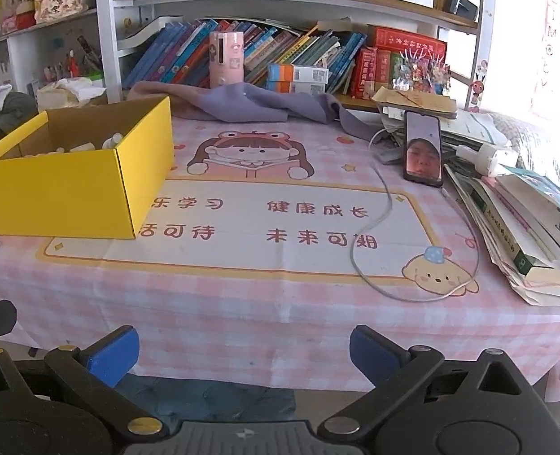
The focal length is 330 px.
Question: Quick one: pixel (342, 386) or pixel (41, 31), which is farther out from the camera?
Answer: pixel (41, 31)

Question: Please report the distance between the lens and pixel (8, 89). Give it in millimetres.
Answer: 672

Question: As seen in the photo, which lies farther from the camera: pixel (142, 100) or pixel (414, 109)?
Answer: pixel (414, 109)

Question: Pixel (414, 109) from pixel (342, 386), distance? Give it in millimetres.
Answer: 527

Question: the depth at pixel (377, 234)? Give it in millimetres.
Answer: 416

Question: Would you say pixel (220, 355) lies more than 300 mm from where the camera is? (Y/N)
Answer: Y

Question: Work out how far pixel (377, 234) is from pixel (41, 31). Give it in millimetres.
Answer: 1243

